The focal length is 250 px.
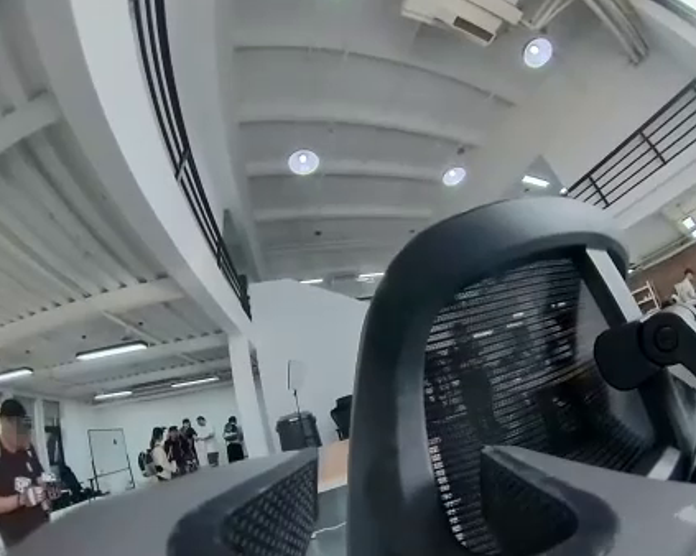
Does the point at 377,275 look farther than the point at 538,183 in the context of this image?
Yes

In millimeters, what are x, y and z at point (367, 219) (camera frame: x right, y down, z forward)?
(536, -1687, 7240)

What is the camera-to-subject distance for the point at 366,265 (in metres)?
9.19

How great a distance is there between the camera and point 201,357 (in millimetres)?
4669

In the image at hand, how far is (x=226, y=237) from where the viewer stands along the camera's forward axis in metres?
4.97

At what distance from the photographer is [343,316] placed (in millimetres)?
4499

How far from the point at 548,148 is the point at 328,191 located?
492.1cm

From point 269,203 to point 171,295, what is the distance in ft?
14.29

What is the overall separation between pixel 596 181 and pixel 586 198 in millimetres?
474

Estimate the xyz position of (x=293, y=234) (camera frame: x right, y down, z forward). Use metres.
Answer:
(-1.508, -1.221, 7.121)

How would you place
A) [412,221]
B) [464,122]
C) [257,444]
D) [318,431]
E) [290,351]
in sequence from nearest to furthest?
[257,444], [318,431], [290,351], [464,122], [412,221]

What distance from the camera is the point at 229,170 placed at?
366.7 cm

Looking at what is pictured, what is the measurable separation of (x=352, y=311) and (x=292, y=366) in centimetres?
182.1

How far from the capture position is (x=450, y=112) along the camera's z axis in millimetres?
4528

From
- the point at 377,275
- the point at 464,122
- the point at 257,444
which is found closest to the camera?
the point at 257,444

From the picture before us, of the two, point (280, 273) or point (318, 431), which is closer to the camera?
point (318, 431)

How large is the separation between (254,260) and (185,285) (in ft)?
12.78

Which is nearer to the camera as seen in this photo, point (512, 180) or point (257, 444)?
point (257, 444)

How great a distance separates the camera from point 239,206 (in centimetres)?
436.5

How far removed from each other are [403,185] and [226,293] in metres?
5.17

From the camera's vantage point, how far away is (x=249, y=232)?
5309 millimetres

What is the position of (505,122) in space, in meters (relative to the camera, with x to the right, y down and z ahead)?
(3.263, -3.677, 4.596)

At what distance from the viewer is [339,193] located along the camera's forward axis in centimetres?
625.9
